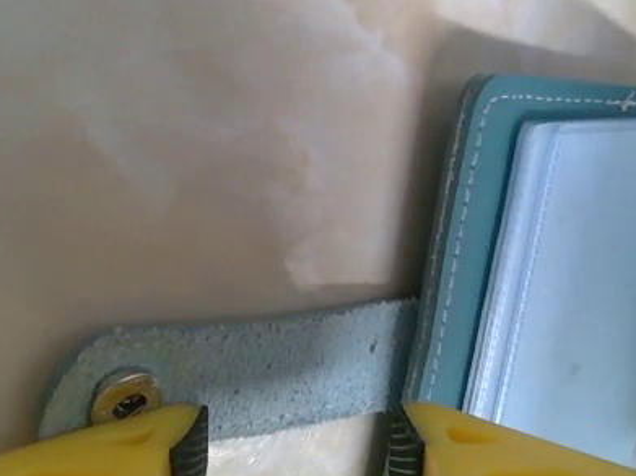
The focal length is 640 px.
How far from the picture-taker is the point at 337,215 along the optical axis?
0.100 metres

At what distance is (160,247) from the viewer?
8.4 centimetres

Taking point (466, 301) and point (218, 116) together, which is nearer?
point (218, 116)

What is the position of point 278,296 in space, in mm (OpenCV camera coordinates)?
(-6, 9, 98)

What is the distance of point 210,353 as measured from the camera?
93 millimetres

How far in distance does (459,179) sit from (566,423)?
0.067 meters

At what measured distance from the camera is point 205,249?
0.088 metres

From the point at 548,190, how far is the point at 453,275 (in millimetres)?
24

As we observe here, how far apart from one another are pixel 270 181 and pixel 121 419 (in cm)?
3.8

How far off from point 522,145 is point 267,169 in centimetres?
4.4

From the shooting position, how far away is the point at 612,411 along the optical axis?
0.484ft

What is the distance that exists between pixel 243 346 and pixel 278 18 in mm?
48

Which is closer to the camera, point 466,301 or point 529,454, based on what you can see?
point 529,454

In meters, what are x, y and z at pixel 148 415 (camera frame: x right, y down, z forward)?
(-0.022, 0.023, 0.084)

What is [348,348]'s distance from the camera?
110 millimetres

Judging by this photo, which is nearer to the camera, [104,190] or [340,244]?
[104,190]

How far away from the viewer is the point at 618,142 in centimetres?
12.2

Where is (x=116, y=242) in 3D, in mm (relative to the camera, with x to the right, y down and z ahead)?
(-25, 1, 80)

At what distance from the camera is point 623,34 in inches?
5.08

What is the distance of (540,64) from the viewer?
117mm
